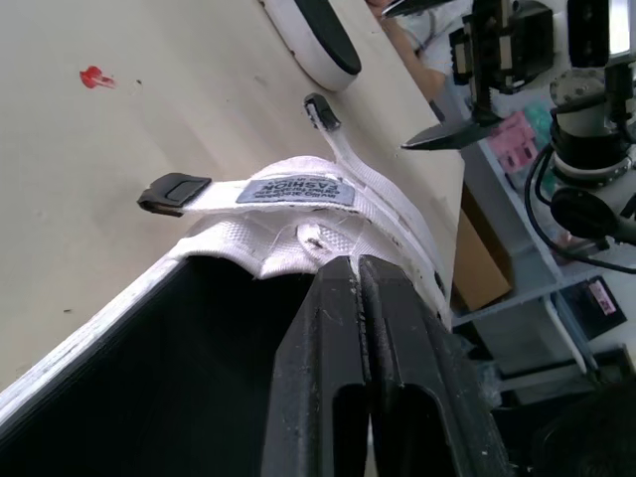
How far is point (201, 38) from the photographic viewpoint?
22.8cm

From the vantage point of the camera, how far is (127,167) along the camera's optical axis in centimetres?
15.2

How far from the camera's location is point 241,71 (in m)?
0.248

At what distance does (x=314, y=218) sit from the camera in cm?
11.9

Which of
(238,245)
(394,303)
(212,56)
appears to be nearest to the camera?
(394,303)

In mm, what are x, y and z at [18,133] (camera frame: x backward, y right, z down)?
(-124, -97, -35)

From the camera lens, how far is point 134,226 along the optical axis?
14.1 cm

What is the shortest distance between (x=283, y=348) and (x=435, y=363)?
25 millimetres

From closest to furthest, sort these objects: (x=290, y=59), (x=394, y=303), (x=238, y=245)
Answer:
(x=394, y=303) < (x=238, y=245) < (x=290, y=59)

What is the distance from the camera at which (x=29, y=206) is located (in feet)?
0.386

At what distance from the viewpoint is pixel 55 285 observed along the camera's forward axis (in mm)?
113

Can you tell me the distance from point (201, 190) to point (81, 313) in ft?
0.181

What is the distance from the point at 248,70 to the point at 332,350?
0.237 metres

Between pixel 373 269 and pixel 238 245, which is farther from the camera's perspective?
pixel 238 245

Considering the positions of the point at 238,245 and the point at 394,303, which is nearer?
the point at 394,303

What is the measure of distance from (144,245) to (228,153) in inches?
3.13

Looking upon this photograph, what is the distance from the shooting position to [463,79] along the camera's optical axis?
25.6cm

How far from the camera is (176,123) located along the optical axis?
0.601ft

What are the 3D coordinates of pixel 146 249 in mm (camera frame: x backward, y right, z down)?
(-140, -62, 3)

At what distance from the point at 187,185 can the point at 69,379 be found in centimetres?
7.4

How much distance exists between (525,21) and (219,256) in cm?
21.1

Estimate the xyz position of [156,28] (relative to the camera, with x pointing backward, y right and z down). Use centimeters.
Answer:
(-20.2, -8.5, -11.1)

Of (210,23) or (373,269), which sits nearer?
(373,269)
